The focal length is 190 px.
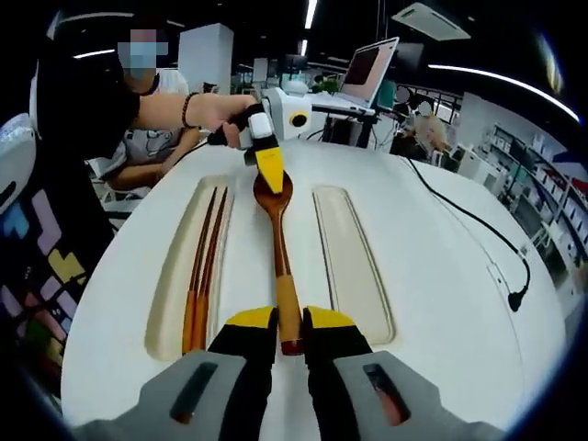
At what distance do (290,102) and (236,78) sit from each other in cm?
489.6

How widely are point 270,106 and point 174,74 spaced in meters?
0.576

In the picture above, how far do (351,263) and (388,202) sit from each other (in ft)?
0.538

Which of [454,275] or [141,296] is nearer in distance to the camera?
[141,296]

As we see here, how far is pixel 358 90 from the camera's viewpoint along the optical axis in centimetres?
48.4

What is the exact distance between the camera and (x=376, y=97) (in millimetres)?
408

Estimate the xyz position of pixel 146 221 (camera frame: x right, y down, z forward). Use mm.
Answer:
(-195, 3, 207)

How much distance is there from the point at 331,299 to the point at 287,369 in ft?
0.246

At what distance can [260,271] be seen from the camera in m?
0.178

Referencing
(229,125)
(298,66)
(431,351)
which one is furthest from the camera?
(298,66)

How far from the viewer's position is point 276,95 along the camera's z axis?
0.235 metres

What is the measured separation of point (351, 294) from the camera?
0.547ft

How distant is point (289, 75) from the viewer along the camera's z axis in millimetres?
3084

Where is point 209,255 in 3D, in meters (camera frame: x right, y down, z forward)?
(-0.083, 0.036, 0.180)

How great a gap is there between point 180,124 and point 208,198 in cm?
16.4

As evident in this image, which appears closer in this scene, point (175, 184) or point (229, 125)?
point (229, 125)

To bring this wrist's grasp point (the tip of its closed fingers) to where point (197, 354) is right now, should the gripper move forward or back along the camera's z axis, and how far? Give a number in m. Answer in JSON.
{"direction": "back", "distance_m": 0.076}

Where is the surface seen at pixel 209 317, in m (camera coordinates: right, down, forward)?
(-0.067, 0.080, 0.134)

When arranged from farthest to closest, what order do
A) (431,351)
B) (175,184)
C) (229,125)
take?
1. (175,184)
2. (229,125)
3. (431,351)

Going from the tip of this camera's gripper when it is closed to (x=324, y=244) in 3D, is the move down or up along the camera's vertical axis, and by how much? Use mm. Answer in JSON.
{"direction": "up", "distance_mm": 27}

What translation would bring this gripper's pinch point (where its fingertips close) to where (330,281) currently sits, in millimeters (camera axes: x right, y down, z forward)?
(25, 4, 49)

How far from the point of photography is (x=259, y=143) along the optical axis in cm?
20.1

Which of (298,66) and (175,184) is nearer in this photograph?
(175,184)

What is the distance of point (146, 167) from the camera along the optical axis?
0.456 meters

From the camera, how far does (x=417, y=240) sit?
0.234m

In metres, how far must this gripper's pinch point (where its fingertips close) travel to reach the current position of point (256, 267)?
0.070

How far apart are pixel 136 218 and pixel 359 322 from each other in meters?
0.301
